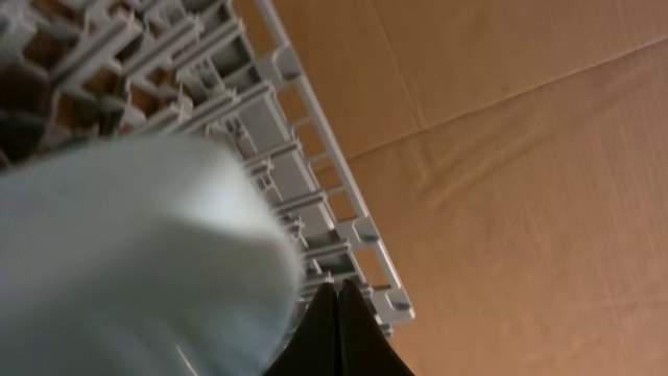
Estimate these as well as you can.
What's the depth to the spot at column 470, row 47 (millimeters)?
around 359mm
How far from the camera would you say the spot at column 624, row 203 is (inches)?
around 14.4in
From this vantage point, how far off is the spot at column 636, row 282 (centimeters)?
around 39.6cm
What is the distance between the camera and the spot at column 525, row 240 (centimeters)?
around 42.1cm
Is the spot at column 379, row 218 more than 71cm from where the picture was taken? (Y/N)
N
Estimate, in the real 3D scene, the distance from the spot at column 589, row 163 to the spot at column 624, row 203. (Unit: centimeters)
around 6.0cm
